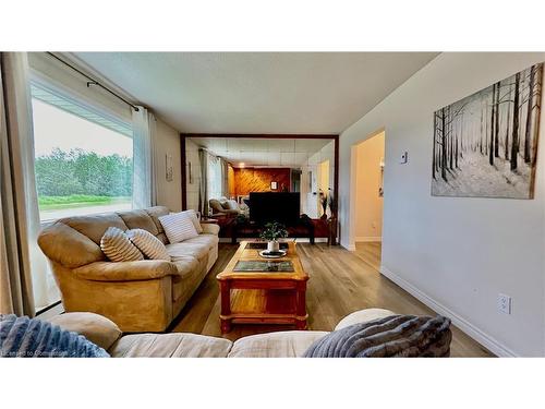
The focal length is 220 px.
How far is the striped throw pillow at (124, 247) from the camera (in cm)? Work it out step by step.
Edges: (110, 227), (136, 260)
Physical size ≈ 34.0 cm
Size in the image = √((136 − 110)² + (260 − 227)²) = 42 px
Distance = focal length × physical size ÷ size in the image = 220 × 34.0 ÷ 42 = 178.1 cm
